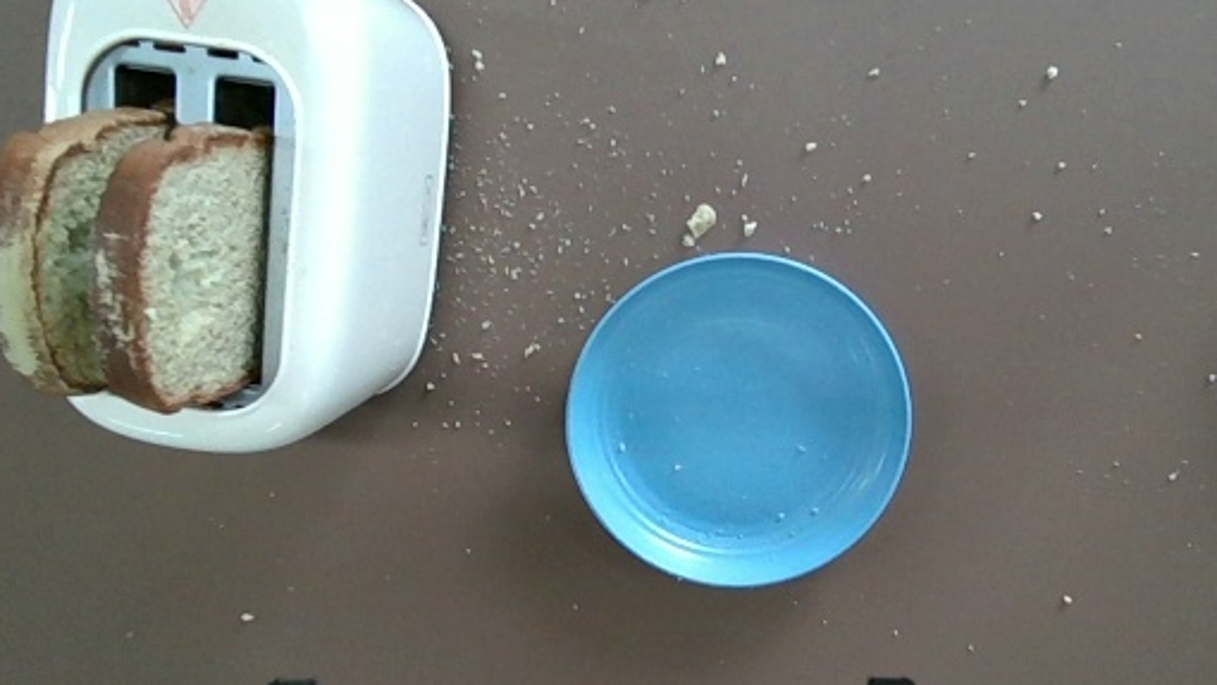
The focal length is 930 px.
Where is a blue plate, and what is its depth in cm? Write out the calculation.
Position in the image: (740, 421)
Opposite edges: (566, 420), (912, 420)
Apparent size = 912 - 566 = 346 px
True size ≈ 19.8 cm
Distance = focal length × true size / apparent size = 930 × 19.8 / 346 = 53.2 cm
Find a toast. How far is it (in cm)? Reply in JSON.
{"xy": [132, 256], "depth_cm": 31.3}
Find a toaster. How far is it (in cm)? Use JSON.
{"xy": [347, 194], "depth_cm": 39.0}
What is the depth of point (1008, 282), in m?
0.537
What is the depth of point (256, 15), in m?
0.365
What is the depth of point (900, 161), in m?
0.526
